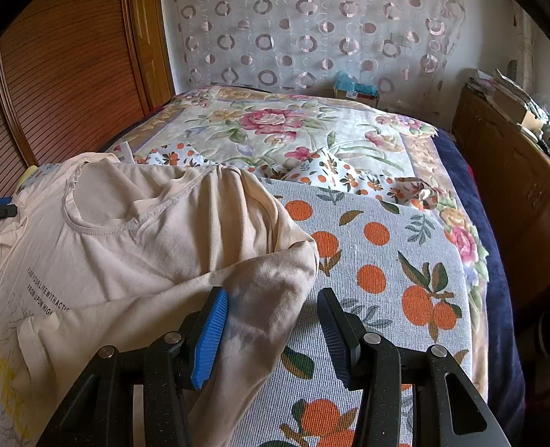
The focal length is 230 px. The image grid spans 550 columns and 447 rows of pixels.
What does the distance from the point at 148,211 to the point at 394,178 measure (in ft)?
1.93

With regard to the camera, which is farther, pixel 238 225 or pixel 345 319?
pixel 238 225

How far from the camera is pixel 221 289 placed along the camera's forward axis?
0.11 meters

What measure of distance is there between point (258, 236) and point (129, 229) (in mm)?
91

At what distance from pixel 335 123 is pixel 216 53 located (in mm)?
1358

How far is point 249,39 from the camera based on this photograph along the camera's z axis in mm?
1349

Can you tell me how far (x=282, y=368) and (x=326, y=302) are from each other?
4.3 cm

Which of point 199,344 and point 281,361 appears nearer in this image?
point 199,344

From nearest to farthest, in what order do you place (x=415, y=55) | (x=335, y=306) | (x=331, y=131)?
1. (x=335, y=306)
2. (x=331, y=131)
3. (x=415, y=55)

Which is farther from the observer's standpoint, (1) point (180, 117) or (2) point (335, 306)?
(1) point (180, 117)

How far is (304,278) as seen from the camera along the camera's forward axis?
0.393 ft

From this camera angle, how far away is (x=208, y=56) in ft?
4.91

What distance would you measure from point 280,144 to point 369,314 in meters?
0.64

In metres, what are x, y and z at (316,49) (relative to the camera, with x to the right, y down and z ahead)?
(0.295, -1.231, 1.315)

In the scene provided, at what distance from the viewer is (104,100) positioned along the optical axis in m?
0.72

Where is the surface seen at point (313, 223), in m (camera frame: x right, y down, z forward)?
(0.028, 0.000, 0.171)

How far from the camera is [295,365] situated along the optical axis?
0.10 metres

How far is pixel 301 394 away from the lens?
0.09 meters

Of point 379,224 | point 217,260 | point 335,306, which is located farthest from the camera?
point 379,224

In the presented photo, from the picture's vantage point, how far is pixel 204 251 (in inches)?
5.47

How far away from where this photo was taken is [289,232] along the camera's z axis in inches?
5.70

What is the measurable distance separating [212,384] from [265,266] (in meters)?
0.07

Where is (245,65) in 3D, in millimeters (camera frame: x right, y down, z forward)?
(-221, -1216, 1514)
